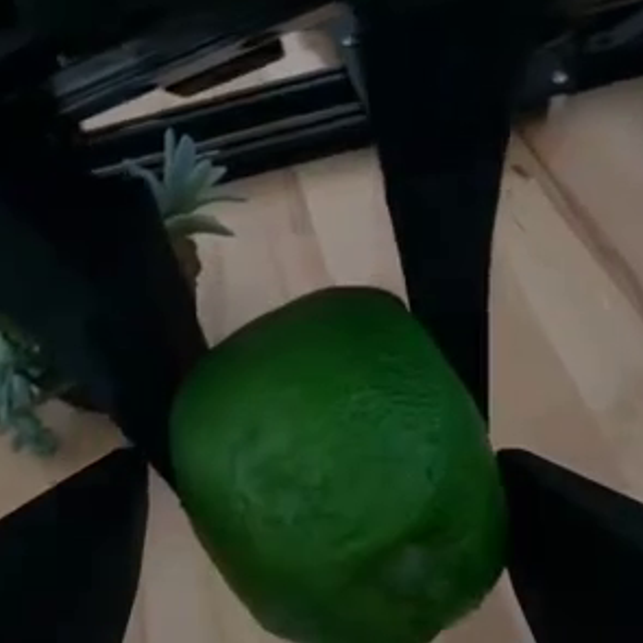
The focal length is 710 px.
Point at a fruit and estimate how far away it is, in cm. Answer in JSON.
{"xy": [341, 493], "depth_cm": 8.9}
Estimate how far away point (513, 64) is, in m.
0.084
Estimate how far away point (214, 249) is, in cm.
42.4
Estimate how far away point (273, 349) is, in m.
0.102
